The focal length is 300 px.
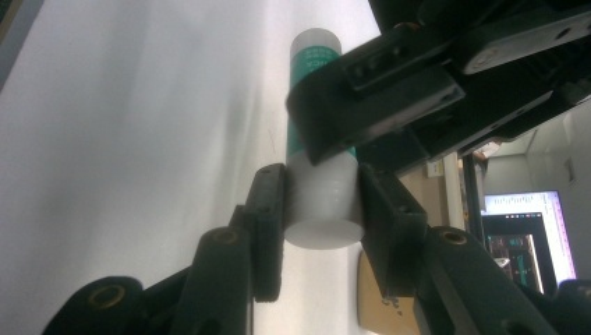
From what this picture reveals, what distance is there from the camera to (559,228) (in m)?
2.761

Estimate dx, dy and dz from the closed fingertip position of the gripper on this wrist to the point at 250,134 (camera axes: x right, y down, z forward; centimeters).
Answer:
(-3.2, -2.4, 4.8)

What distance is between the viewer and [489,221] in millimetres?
1524

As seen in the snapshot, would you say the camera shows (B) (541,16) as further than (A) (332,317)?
No

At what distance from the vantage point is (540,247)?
4.620 feet

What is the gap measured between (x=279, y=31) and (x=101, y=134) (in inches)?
5.71

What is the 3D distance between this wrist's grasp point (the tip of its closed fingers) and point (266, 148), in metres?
0.068

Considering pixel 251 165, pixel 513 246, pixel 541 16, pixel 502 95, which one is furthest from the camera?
pixel 513 246

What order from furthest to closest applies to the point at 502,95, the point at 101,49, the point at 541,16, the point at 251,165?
the point at 251,165 → the point at 502,95 → the point at 101,49 → the point at 541,16

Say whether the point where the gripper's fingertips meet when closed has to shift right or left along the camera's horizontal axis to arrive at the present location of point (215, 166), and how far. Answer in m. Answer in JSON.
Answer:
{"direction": "left", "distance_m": 0.044}

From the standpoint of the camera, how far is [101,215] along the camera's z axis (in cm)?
9.0

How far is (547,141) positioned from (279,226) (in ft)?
13.621

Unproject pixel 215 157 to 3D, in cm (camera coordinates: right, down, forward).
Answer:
(-3.6, -0.5, 13.6)

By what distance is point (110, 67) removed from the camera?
9.7 cm

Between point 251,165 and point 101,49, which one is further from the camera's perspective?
point 251,165

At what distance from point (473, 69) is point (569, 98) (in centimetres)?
7.6

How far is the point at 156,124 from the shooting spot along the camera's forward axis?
111 millimetres

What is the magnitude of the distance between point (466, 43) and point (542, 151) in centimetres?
408.3

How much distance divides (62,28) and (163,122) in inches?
1.56

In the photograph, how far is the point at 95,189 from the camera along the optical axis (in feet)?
0.293

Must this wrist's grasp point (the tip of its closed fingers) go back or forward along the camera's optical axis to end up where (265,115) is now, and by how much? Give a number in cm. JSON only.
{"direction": "forward", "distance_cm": 6.4}

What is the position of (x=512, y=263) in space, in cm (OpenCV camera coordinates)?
(103.2, 45.4, 142.7)

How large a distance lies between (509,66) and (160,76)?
133 mm

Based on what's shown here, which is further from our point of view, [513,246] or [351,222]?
[513,246]

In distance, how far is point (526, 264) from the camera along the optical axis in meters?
1.405

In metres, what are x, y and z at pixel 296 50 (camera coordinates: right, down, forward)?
(0.001, -0.047, 0.122)

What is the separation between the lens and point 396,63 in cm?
7.1
